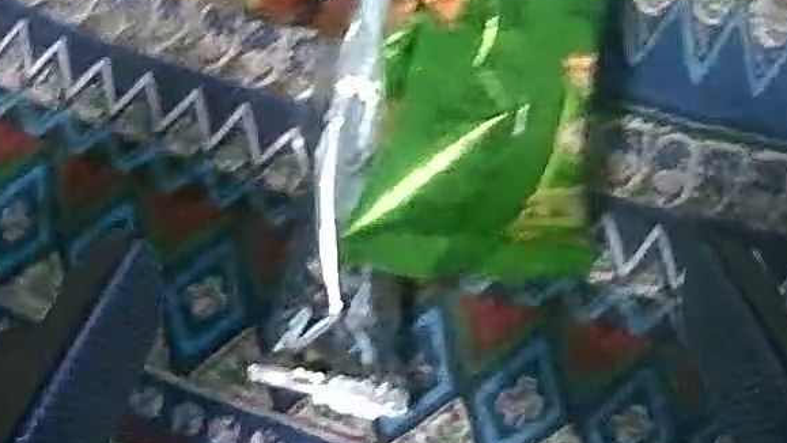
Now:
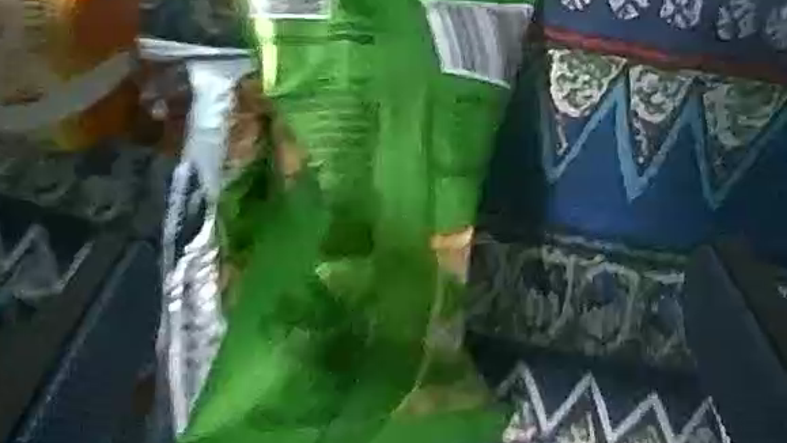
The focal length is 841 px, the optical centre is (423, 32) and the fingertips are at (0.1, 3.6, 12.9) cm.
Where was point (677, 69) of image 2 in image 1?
out of view
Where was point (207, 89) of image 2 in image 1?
out of view
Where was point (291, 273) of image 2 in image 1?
[447, 93]
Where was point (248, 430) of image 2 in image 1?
[391, 234]
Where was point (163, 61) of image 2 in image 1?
out of view
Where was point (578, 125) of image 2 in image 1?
[654, 23]
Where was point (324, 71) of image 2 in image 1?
out of view
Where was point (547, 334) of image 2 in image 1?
[626, 189]
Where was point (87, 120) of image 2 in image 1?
out of view
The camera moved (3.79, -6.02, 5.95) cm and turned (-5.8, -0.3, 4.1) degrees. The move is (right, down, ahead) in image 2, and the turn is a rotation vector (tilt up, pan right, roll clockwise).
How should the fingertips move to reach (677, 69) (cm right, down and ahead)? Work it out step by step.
Match in image 1: out of view, so can't triangulate
Depth ≈ 20.9 cm
Right of the camera ≈ 6.5 cm
Down from the camera ≈ 1.0 cm
From the fingertips = (right, down, depth) - fingertips = (6.5, 1.0, 20.9) - (0.1, 3.6, 12.9) = (6.4, -2.6, 8.0) cm
Between the fingers? no
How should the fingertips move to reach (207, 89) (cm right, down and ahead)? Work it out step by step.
Match in image 1: out of view, so can't triangulate
Depth ≈ 20.7 cm
Right of the camera ≈ -5.5 cm
Down from the camera ≈ 1.4 cm
From the fingertips = (right, down, depth) - fingertips = (-5.5, 1.4, 20.7) - (0.1, 3.6, 12.9) = (-5.6, -2.2, 7.8) cm
Between the fingers? no
